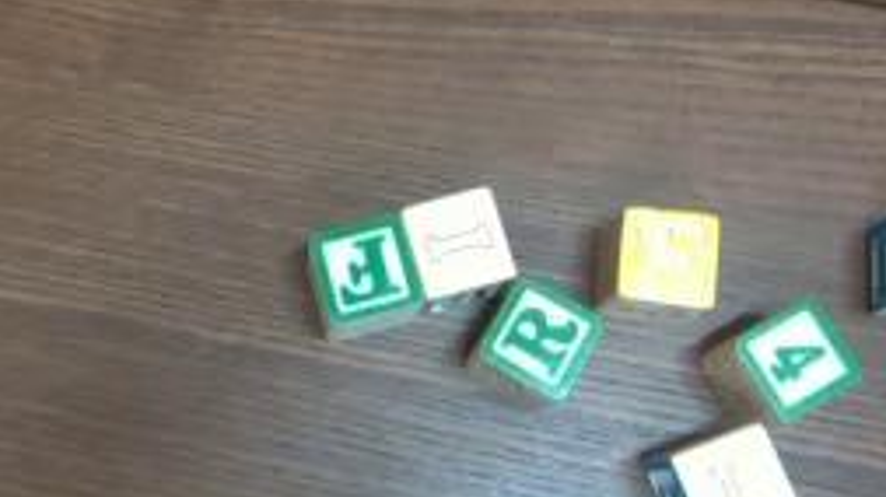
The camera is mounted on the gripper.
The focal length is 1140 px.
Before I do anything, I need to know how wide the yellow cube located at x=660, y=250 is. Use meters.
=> 0.035
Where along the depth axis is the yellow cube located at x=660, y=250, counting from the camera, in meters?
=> 0.356
